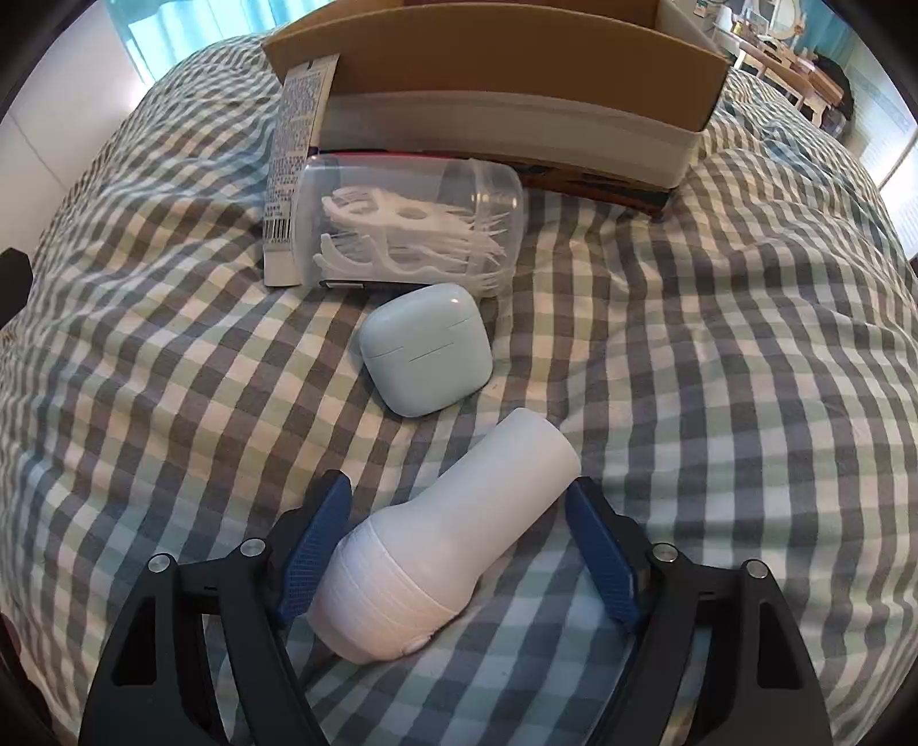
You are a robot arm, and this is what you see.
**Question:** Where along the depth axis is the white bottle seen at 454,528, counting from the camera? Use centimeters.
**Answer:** That's 9.1 centimeters.

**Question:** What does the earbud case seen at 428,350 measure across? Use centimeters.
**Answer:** Somewhere near 5.0 centimeters.

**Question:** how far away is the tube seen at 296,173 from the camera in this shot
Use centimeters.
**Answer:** I'd say 12.2 centimeters.

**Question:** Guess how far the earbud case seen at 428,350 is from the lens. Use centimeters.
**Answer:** Around 13.7 centimeters.

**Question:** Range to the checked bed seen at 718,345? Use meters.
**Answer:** The camera is 0.111 meters from the checked bed seen at 718,345.

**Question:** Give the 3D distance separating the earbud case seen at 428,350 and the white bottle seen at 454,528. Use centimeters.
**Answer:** Approximately 7.1 centimeters.

